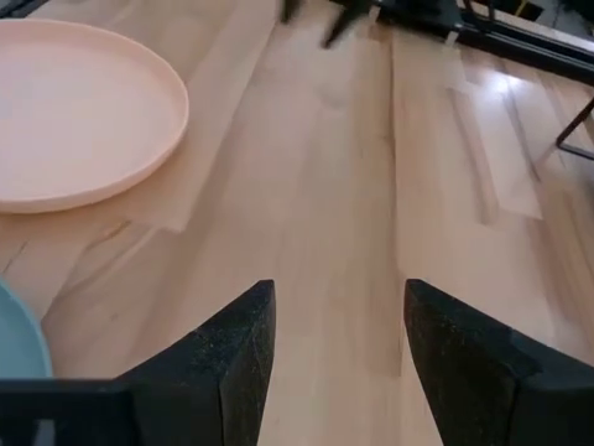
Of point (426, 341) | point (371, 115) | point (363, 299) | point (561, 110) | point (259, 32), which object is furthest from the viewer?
point (561, 110)

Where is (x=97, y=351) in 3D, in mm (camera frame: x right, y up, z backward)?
(-94, -60, -190)

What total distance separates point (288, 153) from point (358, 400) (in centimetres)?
18.3

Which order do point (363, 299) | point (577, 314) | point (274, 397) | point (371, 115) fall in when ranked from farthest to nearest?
point (371, 115) > point (577, 314) > point (363, 299) > point (274, 397)

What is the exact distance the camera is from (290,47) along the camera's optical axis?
0.411 meters

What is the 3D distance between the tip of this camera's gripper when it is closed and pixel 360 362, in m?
0.124

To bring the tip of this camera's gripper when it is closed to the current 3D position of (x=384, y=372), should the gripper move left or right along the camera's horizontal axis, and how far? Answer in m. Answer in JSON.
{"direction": "right", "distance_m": 0.034}

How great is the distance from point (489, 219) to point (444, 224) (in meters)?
0.045

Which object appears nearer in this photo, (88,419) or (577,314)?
(88,419)

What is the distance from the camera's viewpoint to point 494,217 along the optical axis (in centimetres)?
31.8

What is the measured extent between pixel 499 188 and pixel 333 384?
0.238 m

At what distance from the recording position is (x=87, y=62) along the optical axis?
320mm

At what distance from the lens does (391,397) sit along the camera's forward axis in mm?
208

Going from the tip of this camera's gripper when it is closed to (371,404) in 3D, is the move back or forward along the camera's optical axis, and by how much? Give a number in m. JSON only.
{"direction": "forward", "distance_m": 0.095}

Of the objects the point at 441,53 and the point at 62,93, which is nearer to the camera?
the point at 62,93

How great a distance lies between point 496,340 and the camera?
0.225 ft

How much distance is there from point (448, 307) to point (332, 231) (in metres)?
0.187

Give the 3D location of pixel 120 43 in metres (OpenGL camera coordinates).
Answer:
(-0.143, 0.145, -0.328)

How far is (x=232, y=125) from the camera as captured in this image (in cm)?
31.4

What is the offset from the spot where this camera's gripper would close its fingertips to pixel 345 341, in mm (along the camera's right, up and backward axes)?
(14, -47, -114)

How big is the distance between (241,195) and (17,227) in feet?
0.419

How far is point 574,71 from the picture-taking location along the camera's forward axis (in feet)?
1.734

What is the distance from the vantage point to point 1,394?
0.115ft

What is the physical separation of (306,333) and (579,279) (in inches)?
8.80

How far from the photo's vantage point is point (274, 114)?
33.6cm

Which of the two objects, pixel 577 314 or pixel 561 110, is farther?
pixel 561 110

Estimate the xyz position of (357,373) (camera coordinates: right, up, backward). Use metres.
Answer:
(0.032, -0.080, -0.212)
